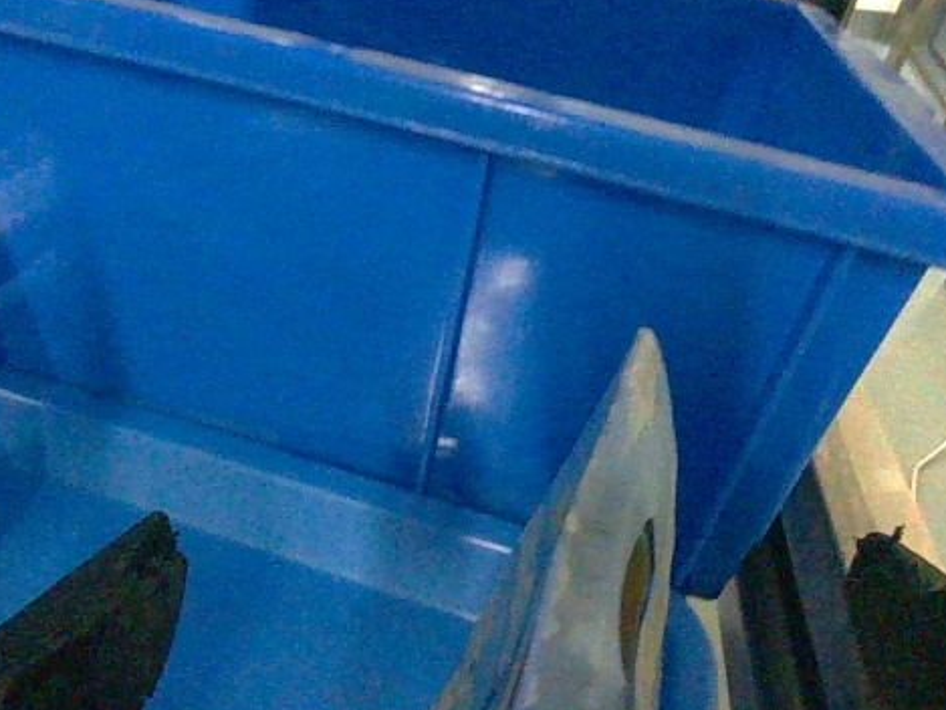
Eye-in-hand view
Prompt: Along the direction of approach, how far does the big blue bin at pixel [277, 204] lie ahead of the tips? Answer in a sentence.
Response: The along-axis distance from the fingertips to the big blue bin at pixel [277, 204] works out to 15.6 cm.

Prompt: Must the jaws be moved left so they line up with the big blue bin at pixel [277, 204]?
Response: yes

